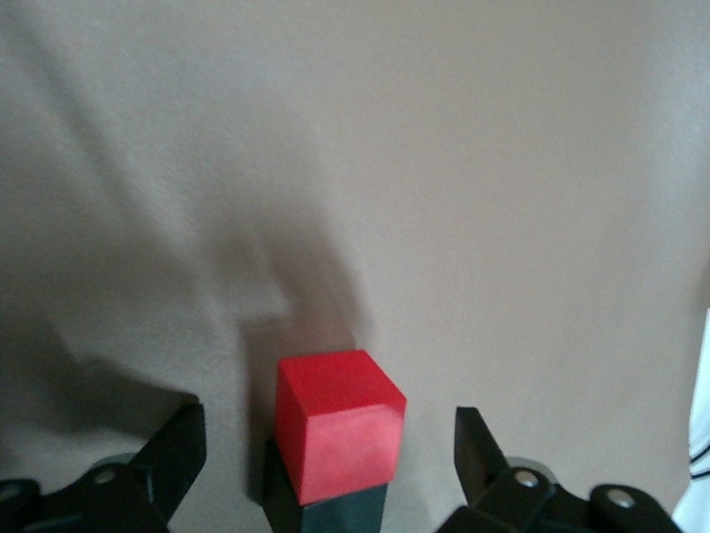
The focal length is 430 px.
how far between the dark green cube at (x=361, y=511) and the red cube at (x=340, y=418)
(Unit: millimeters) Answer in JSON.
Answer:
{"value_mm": 42}
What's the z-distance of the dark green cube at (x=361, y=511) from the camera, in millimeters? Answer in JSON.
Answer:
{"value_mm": 145}
